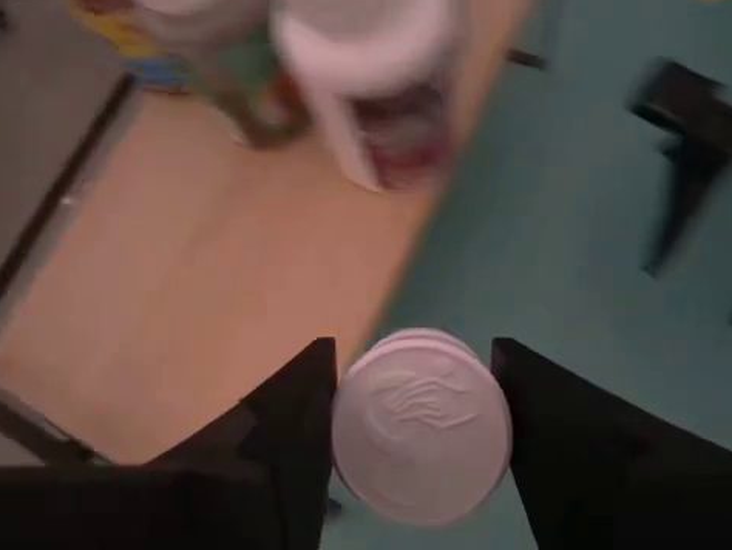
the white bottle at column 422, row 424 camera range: 3.3 inches
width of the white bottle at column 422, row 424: 1.2 inches
